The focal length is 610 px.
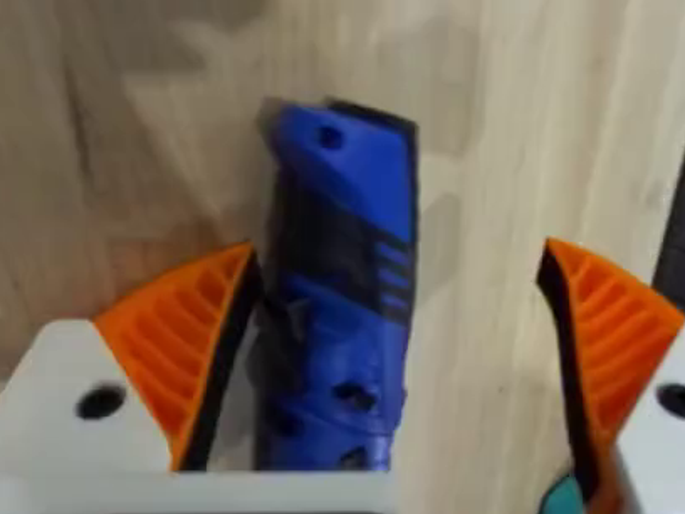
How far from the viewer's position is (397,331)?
0.19 m

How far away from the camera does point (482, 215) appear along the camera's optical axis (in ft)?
0.85

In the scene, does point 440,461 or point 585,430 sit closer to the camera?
point 585,430

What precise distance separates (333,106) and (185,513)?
125 millimetres

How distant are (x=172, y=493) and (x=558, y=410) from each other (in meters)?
0.31

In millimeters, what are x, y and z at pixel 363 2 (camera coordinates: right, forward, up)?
(6, 185, 78)

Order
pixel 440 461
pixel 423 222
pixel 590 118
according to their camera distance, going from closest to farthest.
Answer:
pixel 423 222, pixel 590 118, pixel 440 461

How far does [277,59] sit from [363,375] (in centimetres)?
9.7

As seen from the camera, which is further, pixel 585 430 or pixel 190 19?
pixel 190 19

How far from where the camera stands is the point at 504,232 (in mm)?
271

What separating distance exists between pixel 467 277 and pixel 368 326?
3.92 inches

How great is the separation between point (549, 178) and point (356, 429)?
14.6 centimetres

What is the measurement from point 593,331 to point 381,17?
4.47 inches

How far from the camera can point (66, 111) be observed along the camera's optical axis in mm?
151

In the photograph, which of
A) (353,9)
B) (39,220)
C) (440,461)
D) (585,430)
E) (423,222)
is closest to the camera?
(585,430)

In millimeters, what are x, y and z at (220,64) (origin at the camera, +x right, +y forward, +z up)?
(-33, 168, 52)

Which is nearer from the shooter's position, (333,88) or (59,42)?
(59,42)

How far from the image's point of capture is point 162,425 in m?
0.13

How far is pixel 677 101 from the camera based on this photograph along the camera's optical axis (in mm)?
312

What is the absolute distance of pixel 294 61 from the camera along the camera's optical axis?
180mm

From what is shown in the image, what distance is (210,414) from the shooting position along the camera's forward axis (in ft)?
0.49

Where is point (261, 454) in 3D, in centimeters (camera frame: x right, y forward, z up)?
(-2.9, 22.4, -7.1)

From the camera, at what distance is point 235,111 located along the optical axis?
0.18 meters
